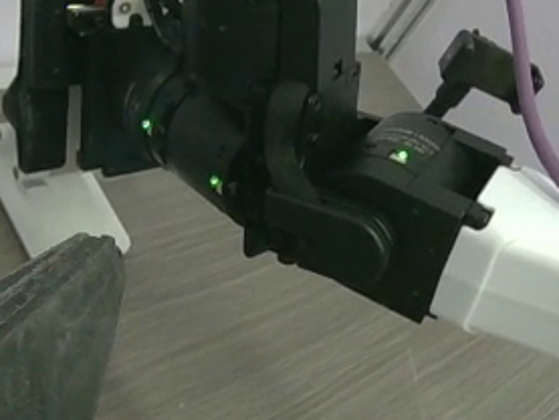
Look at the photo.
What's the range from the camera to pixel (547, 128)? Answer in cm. 78.4 cm.
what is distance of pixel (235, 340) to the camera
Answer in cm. 54.8 cm.
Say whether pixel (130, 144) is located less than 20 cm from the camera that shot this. No.
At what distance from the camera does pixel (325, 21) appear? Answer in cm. 29.8 cm.
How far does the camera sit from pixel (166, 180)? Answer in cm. 60.9 cm.
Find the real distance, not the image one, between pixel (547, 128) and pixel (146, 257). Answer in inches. 17.5 in.
